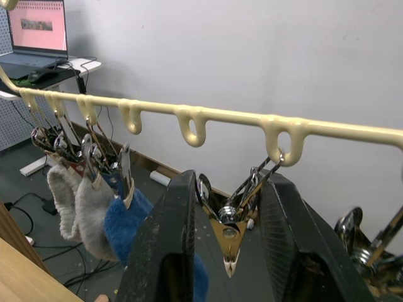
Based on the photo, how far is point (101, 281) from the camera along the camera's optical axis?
91.8 centimetres

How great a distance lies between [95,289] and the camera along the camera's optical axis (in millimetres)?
897

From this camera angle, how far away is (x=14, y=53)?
1128 millimetres

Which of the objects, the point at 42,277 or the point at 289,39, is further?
the point at 289,39

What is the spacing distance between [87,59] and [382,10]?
3.674ft

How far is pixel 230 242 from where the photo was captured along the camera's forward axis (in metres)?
0.112

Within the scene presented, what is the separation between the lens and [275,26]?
0.725 m

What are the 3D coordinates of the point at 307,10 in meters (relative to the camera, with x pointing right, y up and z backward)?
(0.293, 0.386, -0.671)

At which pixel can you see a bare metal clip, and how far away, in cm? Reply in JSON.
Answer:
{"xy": [226, 229], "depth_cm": 10.7}

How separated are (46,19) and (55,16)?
0.180 ft

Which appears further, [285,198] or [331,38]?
[331,38]

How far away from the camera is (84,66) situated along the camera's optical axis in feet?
3.331

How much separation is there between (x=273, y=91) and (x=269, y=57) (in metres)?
0.113

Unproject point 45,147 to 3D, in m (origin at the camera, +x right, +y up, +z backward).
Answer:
(-0.124, 0.002, -0.193)

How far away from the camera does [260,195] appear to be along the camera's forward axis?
0.094 metres

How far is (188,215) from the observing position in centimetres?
7.1

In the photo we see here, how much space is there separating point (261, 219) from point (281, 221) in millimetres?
20

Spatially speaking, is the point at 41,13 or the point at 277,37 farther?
the point at 41,13
